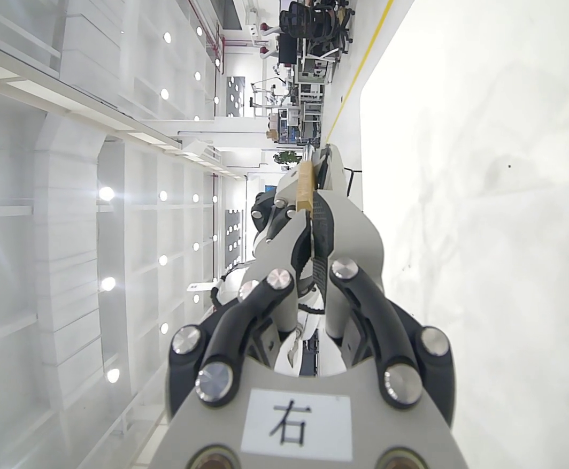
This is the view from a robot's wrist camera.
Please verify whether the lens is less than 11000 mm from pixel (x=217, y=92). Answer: yep
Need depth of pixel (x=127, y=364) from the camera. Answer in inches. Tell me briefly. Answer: Relative to the camera, pixel (x=127, y=364) sits at a depth of 169.4 in.
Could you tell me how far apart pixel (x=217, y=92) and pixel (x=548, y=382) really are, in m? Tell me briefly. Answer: Between pixel (x=217, y=92) and pixel (x=548, y=382), the distance is 7.719 m.
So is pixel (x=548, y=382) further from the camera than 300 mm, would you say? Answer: nope
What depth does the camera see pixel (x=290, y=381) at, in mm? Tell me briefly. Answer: The depth of pixel (x=290, y=381) is 70 mm.
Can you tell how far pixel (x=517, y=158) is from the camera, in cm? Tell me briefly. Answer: Pixel (x=517, y=158) has a depth from the camera of 15.6 cm.
